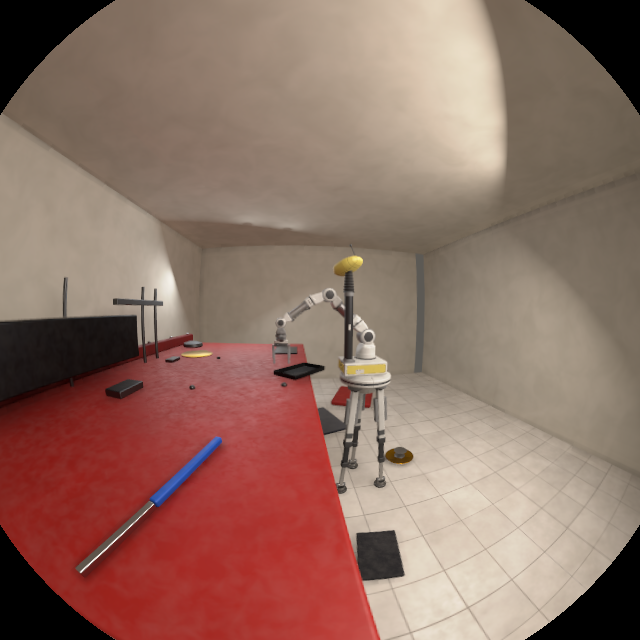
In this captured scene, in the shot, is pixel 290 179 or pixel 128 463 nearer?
pixel 128 463

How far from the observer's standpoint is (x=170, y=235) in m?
2.770

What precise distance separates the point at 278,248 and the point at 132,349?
3.375 meters

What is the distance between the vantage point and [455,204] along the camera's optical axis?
2.091 meters

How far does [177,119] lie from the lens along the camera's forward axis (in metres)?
0.864

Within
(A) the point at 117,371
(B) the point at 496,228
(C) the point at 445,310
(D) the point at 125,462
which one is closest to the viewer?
(D) the point at 125,462

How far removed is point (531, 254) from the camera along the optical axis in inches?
71.90

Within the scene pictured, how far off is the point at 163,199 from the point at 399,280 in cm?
429.0

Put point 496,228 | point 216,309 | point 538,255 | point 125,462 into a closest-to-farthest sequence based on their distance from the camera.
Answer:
1. point 125,462
2. point 538,255
3. point 496,228
4. point 216,309

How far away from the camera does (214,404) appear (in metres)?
1.023

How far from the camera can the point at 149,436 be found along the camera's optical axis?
623 mm

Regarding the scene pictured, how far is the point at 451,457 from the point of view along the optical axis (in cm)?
159.9

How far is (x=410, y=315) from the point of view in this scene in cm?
453.0

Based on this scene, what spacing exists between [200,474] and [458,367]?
396.5 centimetres

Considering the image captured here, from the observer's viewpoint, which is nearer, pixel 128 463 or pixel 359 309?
pixel 128 463

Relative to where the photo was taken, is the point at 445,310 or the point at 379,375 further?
the point at 445,310

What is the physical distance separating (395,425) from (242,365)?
6.019 ft

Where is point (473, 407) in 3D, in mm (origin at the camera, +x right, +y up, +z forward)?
(2161, -1232, 2558)

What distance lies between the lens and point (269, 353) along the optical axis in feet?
8.104

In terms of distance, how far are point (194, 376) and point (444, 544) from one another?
1996 mm

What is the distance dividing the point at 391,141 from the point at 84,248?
2692 mm

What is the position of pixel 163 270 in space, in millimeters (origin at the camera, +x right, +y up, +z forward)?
(-2238, 708, 2695)

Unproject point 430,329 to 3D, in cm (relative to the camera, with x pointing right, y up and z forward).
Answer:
(226.7, -19.5, 432.7)
